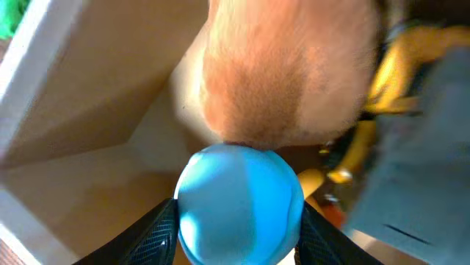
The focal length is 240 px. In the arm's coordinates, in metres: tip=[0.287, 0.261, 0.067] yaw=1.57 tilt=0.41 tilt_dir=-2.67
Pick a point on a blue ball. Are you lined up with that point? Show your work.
Blue ball: pixel (240, 204)
Where the gripper would land: (232, 219)
Offset right in the picture ≈ 0.004 m
Offset up in the picture ≈ 0.009 m
Picture right, in the arm's axes = (cos(yaw), sin(yaw)) = (cos(1.57), sin(1.57)) = (0.001, 1.000)
Picture up, in the arm's axes = (-sin(yaw), cos(yaw)) = (-1.000, 0.001)
Move = offset right * picture right + offset up * picture up = 0.004 * (0.001, 1.000) + 0.009 * (-1.000, 0.001) = (-0.009, 0.004) m
New position = tip + move = (0.287, 0.261) + (-0.009, 0.004) = (0.278, 0.265) m
Length of the move = sqrt((-0.009)^2 + 0.004^2) = 0.010 m
Lined up (within 0.02 m)? 0.010 < 0.02, so yes
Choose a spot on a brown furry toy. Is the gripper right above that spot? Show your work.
Brown furry toy: pixel (286, 73)
Where the gripper would land: (232, 219)
Offset right in the picture ≈ 0.020 m
Offset up in the picture ≈ 0.056 m
Picture right, in the arm's axes = (cos(yaw), sin(yaw)) = (cos(1.57), sin(1.57)) = (0.001, 1.000)
Picture up, in the arm's axes = (-sin(yaw), cos(yaw)) = (-1.000, 0.001)
Move = offset right * picture right + offset up * picture up = 0.020 * (0.001, 1.000) + 0.056 * (-1.000, 0.001) = (-0.056, 0.020) m
New position = tip + move = (0.287, 0.261) + (-0.056, 0.020) = (0.231, 0.281) m
Length of the move = sqrt((-0.056)^2 + 0.020^2) = 0.059 m
Lined up (within 0.02 m)? 0.059 >= 0.02, so no
